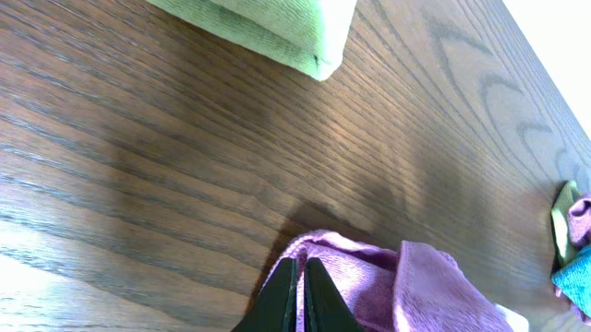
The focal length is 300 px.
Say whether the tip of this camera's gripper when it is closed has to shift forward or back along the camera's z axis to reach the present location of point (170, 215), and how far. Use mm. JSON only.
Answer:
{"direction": "forward", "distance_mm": 45}

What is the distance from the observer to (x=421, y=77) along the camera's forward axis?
0.799 feet

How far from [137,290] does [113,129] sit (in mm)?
72

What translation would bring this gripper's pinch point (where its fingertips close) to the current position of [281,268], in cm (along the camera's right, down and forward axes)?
(-0.4, -0.5, -1.2)

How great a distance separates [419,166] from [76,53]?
0.764 feet

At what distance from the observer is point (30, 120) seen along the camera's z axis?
0.110 meters

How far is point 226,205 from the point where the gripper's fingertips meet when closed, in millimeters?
71

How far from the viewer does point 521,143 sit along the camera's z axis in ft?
1.184

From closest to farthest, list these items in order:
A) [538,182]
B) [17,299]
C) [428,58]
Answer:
[17,299] < [428,58] < [538,182]

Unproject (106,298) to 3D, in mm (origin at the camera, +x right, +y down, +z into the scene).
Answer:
(-82, 56, 127)

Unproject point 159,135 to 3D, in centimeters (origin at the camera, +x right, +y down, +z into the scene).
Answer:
(-6.3, -1.4, 13.6)

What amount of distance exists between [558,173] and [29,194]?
0.587 meters

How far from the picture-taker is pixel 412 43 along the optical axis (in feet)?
0.770

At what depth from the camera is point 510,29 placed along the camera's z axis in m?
0.330

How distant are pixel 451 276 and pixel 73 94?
0.743 feet

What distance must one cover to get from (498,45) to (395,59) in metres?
0.175

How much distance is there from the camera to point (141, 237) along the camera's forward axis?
13.3 centimetres

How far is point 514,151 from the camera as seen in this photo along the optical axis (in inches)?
13.77

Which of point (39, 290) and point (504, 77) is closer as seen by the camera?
point (39, 290)

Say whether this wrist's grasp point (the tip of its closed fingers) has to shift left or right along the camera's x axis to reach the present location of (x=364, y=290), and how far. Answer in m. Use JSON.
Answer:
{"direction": "right", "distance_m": 0.043}

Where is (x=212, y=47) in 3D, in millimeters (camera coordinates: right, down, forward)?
(-42, -59, 148)

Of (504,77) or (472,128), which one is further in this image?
(504,77)

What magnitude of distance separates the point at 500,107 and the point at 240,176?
311mm

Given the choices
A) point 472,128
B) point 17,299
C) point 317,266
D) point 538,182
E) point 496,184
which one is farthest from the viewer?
point 538,182

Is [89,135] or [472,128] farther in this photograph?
[472,128]

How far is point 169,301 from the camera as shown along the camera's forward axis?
0.141 m

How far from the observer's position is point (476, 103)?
0.970 feet
